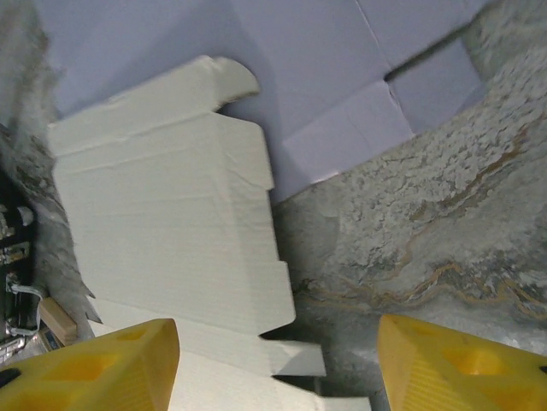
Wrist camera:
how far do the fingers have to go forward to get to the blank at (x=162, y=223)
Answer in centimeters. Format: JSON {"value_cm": 12.7}
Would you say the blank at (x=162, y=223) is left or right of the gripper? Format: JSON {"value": "left"}
